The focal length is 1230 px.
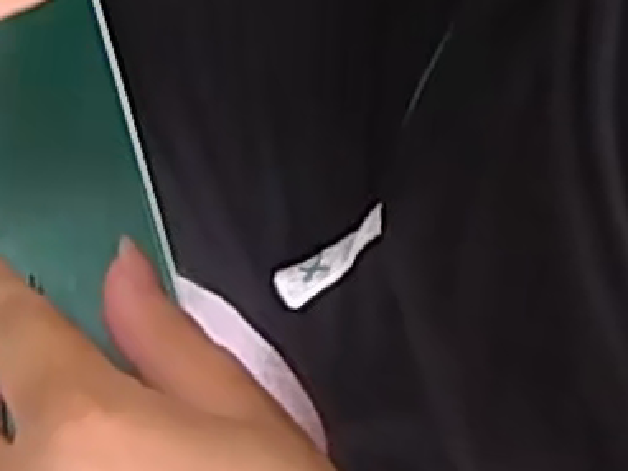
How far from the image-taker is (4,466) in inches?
10.14

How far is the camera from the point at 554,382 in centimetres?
38.2

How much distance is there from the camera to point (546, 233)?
37.3 centimetres

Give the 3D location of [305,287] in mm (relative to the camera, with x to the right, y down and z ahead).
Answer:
(-4, 21, 508)

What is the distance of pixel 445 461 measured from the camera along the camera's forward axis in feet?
1.52

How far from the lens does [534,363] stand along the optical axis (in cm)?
39.0

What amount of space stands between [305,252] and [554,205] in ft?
0.52

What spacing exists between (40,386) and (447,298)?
200mm

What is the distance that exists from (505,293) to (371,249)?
0.09m

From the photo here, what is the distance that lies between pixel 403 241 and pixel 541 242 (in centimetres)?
9.1

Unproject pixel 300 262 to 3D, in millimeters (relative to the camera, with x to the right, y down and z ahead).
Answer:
(-6, 11, 508)

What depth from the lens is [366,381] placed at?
49.6 centimetres

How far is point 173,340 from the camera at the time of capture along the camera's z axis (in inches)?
11.85

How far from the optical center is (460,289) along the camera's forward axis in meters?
0.42

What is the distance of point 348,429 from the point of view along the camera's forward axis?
1.679ft

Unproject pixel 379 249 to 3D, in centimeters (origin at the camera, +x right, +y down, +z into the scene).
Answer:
(2.5, 0.5, 47.8)

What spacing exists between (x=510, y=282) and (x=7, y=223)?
0.16 m

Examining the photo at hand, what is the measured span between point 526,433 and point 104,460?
0.614ft
